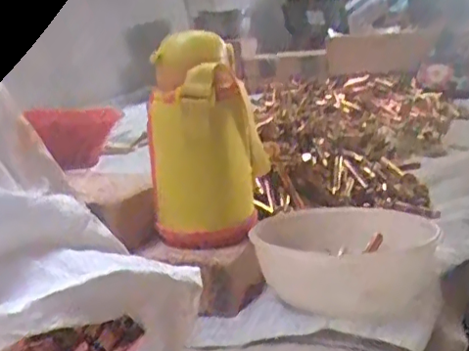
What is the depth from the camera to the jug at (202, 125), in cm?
54.5
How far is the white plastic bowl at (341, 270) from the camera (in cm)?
53.2
